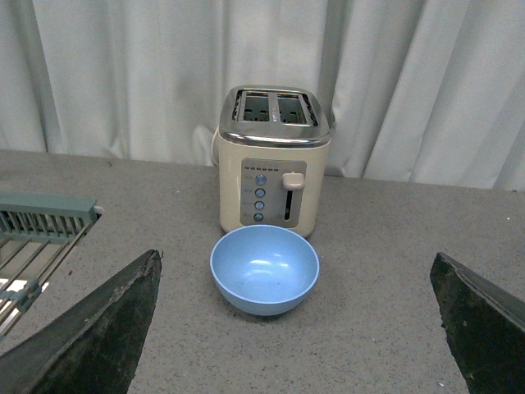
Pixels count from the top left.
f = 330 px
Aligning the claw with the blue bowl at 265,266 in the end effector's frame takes 0.5 cm to the left and 24.5 cm down.
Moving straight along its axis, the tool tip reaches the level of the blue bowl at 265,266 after 27.8 cm.
